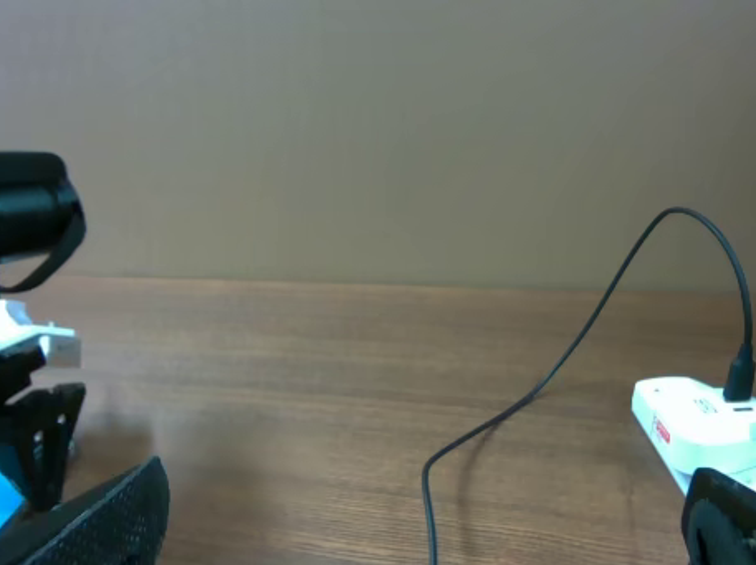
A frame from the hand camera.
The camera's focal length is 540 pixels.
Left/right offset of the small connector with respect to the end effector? Lining my fingers up with the small connector takes a sideways move of 7.6 in to the right.
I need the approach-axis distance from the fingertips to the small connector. Moving straight along its axis, the tool tip reaches the level of the small connector after 8.3 in.
